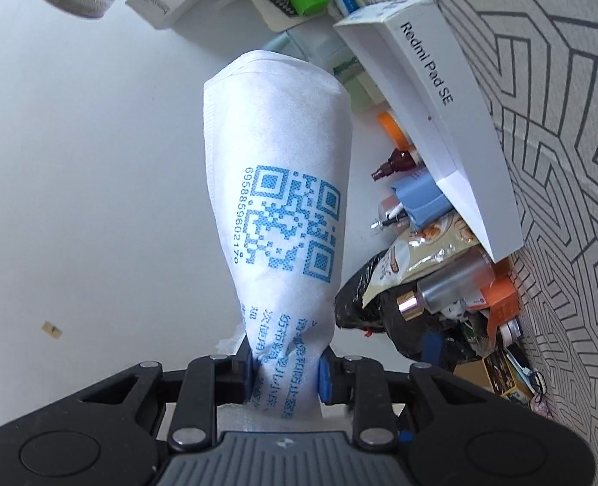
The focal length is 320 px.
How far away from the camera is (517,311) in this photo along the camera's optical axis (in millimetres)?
456

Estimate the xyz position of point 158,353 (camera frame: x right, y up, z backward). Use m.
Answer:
(-0.433, -0.336, -0.880)

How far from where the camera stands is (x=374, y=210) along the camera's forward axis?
60.2 cm

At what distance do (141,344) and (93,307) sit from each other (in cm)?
19.4

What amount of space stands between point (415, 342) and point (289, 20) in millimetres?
590

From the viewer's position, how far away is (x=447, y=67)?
15.8 centimetres

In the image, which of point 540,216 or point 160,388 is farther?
point 540,216

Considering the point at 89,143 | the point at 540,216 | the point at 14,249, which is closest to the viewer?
the point at 540,216

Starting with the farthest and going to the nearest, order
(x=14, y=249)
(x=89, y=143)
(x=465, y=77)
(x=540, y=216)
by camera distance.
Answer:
1. (x=14, y=249)
2. (x=89, y=143)
3. (x=540, y=216)
4. (x=465, y=77)

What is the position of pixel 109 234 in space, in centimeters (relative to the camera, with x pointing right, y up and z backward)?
(-41.1, 2.5, -60.8)

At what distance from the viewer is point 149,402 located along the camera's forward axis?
0.219 ft

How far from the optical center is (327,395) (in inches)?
3.78

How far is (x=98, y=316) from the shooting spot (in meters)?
0.764

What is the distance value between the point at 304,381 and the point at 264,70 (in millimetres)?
119

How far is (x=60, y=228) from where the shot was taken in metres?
0.582

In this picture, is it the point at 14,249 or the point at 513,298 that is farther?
the point at 14,249

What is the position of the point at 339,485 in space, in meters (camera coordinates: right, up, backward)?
(0.007, -0.039, -0.041)

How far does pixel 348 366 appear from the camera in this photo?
0.318 ft

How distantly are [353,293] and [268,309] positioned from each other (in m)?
0.605

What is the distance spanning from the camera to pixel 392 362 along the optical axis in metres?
0.999

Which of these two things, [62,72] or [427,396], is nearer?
[427,396]

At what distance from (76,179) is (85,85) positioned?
199 mm

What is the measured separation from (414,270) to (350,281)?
0.264 metres
